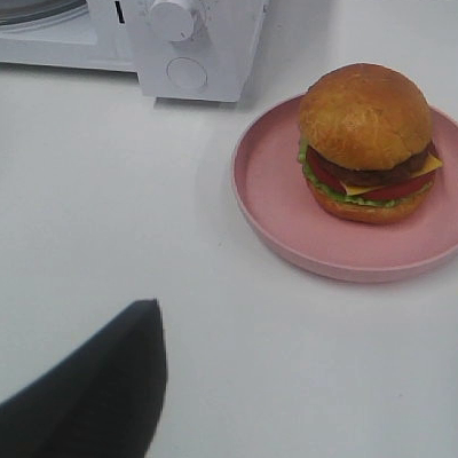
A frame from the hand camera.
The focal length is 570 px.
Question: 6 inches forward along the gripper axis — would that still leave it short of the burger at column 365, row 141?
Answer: yes

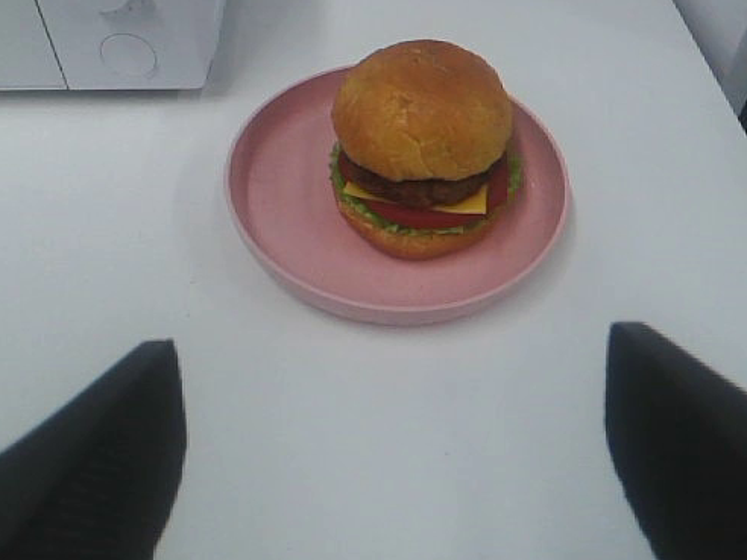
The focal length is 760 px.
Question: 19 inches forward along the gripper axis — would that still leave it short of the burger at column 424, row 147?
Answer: no

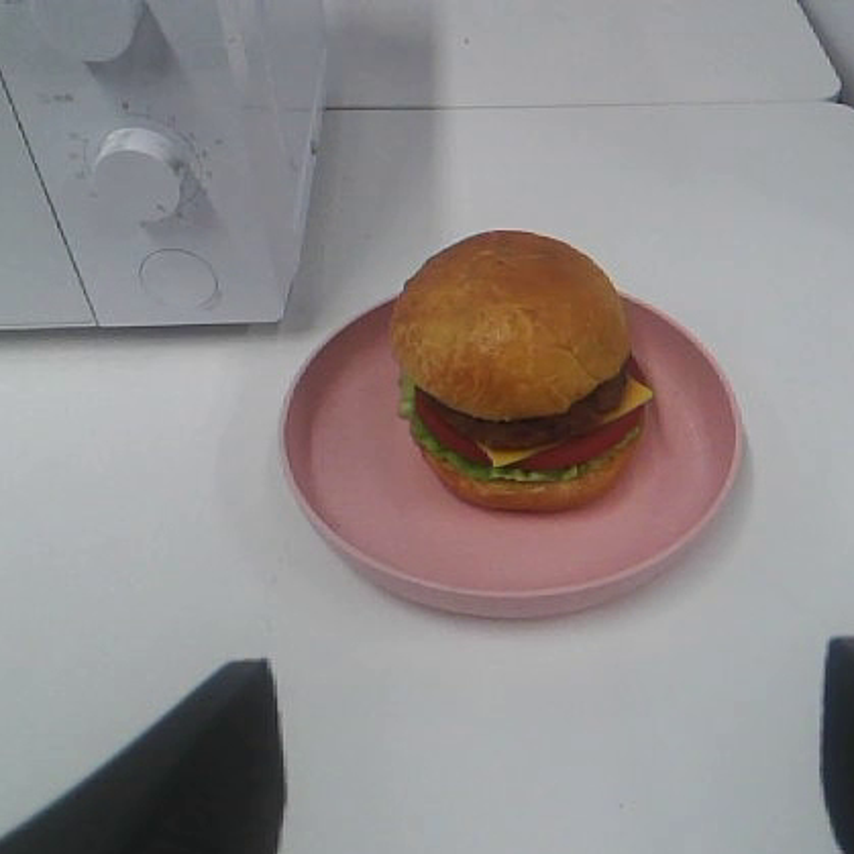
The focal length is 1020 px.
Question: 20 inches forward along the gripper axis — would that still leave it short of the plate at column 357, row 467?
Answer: no

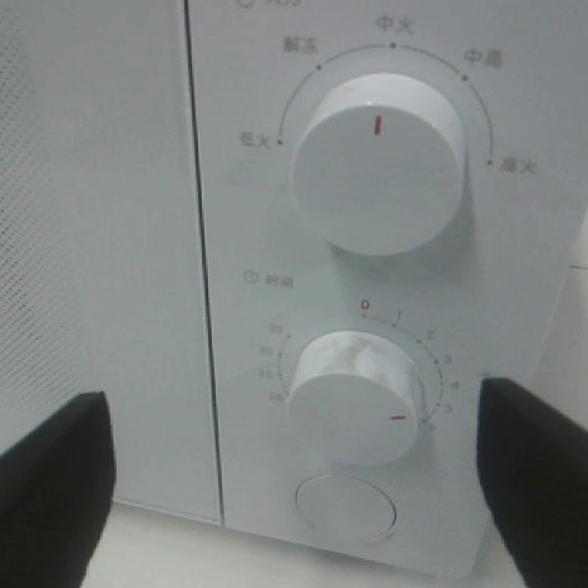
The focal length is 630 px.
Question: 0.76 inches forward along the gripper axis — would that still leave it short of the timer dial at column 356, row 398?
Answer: yes

